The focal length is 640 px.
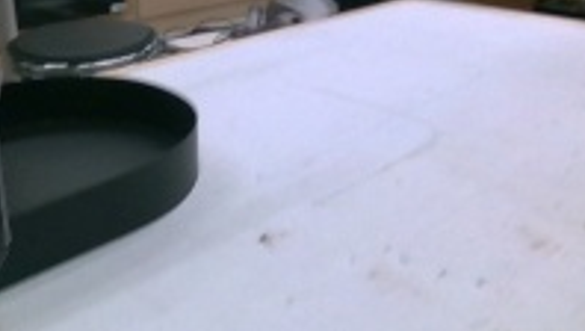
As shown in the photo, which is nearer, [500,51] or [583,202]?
[583,202]

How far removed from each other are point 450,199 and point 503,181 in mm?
37

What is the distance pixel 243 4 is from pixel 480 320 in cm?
346.0

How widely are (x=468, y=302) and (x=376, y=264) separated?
0.127ft

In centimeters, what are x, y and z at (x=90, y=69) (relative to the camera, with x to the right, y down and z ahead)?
(-39.4, -18.6, 121.2)

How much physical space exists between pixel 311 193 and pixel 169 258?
84 mm

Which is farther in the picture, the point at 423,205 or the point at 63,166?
the point at 63,166

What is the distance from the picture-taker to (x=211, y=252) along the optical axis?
0.27m

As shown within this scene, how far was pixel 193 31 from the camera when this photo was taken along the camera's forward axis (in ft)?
10.60

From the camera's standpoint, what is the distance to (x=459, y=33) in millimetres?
609

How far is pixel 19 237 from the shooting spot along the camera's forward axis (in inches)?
9.54

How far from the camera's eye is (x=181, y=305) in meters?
0.24

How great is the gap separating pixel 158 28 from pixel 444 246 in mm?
3108

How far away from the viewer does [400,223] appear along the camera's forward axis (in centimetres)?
29.9

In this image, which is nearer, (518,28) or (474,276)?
(474,276)

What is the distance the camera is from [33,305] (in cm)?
23.9

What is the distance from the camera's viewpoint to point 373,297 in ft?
0.82

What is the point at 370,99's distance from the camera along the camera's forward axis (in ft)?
1.46

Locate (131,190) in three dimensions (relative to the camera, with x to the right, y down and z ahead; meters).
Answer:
(-0.070, 0.011, 0.277)

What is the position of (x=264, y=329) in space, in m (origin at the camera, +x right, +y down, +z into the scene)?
(-0.010, 0.057, 0.232)

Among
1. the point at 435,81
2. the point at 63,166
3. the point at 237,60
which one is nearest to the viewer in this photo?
the point at 63,166

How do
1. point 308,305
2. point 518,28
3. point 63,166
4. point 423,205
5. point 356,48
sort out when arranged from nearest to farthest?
point 308,305 → point 423,205 → point 63,166 → point 356,48 → point 518,28

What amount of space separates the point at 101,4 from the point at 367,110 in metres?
2.84
